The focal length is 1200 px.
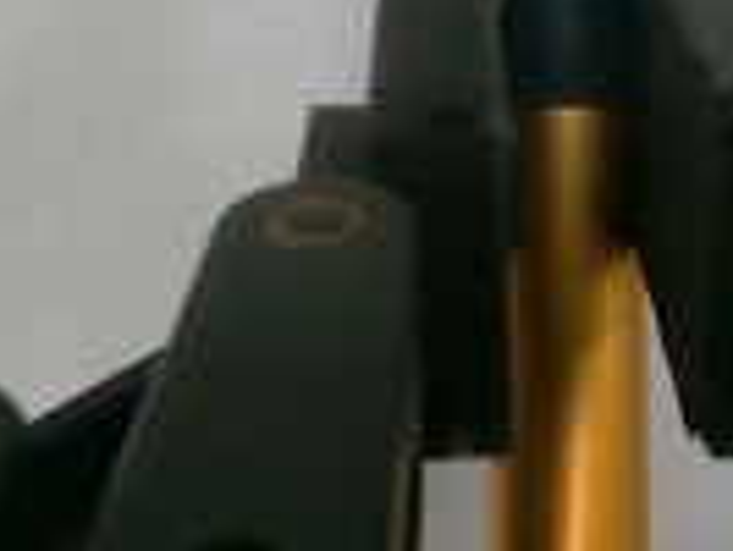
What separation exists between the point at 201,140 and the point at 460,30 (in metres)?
0.065

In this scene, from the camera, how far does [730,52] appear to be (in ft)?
0.289

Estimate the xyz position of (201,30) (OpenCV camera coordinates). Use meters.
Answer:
(-0.021, -0.032, 0.153)

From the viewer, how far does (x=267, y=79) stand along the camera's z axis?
0.506ft

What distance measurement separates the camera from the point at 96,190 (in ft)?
0.507

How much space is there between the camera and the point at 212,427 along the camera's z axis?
0.209ft

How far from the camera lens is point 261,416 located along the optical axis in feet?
0.211

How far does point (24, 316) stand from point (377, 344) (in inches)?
3.81

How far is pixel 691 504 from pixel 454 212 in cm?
9.4

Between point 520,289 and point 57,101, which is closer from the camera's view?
point 520,289

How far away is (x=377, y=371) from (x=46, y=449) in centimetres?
2.1

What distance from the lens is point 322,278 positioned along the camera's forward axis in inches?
2.94

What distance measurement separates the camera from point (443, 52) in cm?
9.3

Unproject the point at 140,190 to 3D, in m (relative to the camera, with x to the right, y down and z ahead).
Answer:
(-0.028, -0.011, 0.155)

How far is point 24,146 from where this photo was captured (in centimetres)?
15.3
